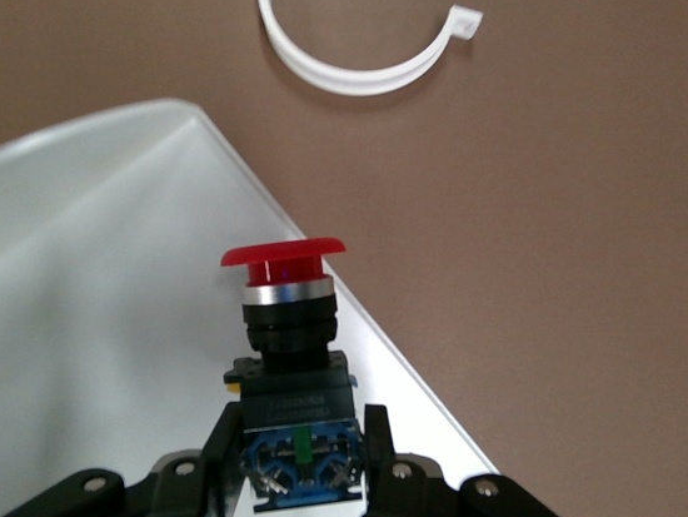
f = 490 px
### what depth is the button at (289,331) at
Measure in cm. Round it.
14 cm

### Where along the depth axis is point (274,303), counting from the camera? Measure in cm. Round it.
14 cm

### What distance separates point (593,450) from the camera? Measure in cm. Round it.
36 cm

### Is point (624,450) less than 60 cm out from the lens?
Yep

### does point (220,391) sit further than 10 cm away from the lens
Yep

